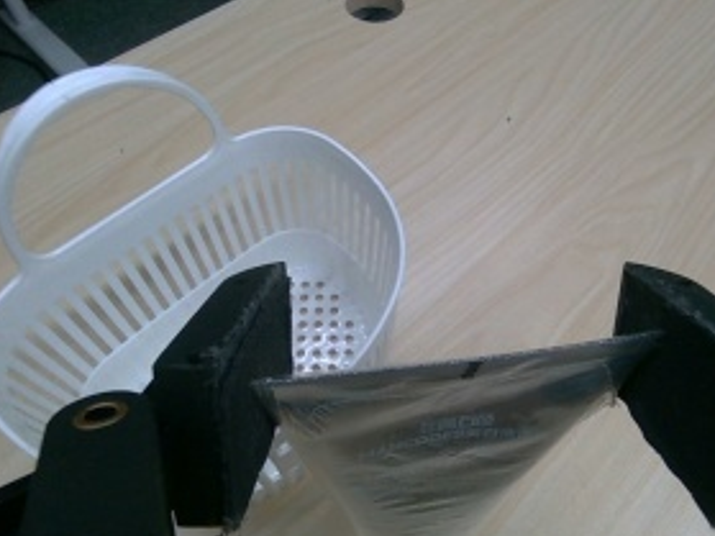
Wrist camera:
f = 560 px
basket position in the image ... (180, 275)
closer: the pouch @ (444, 450) or pixel (518, 24) ... the pouch @ (444, 450)
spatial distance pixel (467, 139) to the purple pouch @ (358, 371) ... no purple pouch visible
